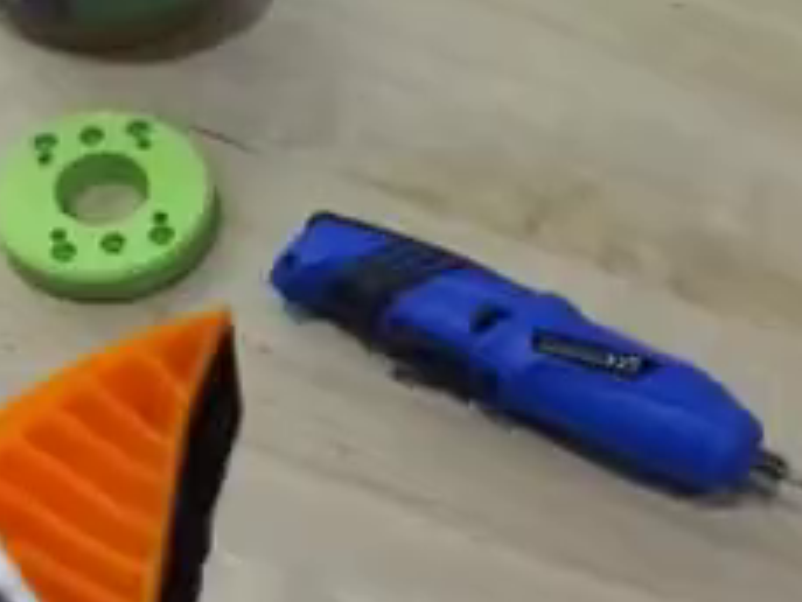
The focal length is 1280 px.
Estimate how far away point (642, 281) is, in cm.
56.8
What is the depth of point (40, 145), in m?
0.541
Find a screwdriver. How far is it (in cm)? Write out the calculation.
Pixel: (523, 355)
Edges: (284, 250), (787, 472)
Apparent size = sqrt((787 - 284)^2 + (472 - 250)^2) = 550 px
True size: about 22.1 cm
Depth = focal length * true size / apparent size = 1280 * 22.1 / 550 = 51.4 cm
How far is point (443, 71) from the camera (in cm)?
62.1
